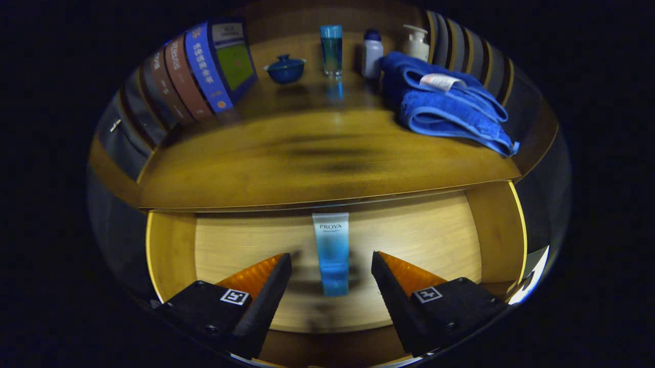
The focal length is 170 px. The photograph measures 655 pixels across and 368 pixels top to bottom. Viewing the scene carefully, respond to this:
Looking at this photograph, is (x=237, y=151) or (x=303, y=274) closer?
(x=237, y=151)

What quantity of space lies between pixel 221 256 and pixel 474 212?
1.337 feet

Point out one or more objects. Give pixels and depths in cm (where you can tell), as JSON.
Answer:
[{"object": "dark cap", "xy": [372, 35]}, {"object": "wooden drawer", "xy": [440, 240], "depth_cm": 19.4}, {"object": "white pump bottle", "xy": [417, 43]}, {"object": "countertop", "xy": [317, 153], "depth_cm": 13.3}, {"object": "tall blue bottle", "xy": [331, 48]}, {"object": "blue lidded bowl", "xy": [285, 68], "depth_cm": 18.4}]

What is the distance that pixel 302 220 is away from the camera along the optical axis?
8.45 inches

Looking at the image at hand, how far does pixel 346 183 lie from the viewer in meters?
0.118

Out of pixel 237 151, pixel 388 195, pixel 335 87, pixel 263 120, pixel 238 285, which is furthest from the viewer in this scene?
pixel 335 87

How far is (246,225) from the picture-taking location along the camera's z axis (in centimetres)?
21.1

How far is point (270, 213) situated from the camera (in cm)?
21.9

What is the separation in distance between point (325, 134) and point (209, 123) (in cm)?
19.3

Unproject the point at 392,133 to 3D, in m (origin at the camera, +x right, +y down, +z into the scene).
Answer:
(0.058, -0.063, 0.142)

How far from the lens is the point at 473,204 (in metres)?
0.203

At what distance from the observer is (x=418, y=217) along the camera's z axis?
0.212 meters

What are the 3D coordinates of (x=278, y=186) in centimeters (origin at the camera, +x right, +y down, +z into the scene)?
(-3.8, -0.3, 11.8)

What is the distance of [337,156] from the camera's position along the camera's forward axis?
0.131m

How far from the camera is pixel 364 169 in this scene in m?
0.123

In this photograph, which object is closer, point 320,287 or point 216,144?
point 216,144

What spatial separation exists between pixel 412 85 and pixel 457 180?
0.344 feet

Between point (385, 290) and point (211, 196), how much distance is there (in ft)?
0.526
